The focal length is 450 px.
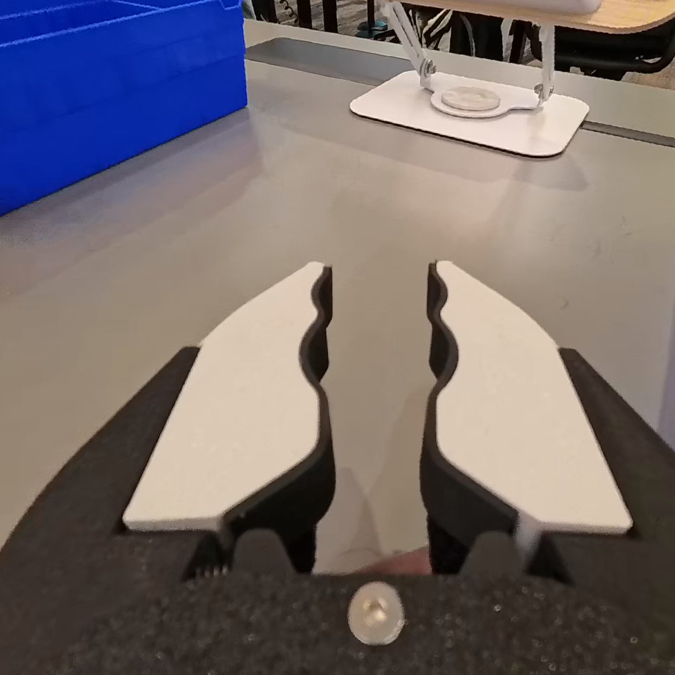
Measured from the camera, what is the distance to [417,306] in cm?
25.8

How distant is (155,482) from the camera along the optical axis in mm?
72

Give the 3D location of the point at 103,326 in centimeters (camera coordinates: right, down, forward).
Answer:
(-12.6, -0.9, 26.2)

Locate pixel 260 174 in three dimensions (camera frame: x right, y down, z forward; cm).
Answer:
(-6.2, -13.9, 37.6)

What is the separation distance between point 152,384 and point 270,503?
3.5cm

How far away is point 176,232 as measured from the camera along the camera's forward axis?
0.320m

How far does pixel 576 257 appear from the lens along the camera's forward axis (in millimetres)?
280

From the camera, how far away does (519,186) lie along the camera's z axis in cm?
34.4

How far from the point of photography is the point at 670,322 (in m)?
0.238

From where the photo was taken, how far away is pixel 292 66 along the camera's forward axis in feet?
1.886

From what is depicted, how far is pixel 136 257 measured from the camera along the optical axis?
30.3 cm

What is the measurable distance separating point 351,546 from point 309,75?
554 mm

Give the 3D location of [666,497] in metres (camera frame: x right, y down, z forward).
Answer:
(0.048, 0.023, 0.063)

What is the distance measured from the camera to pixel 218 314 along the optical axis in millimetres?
262
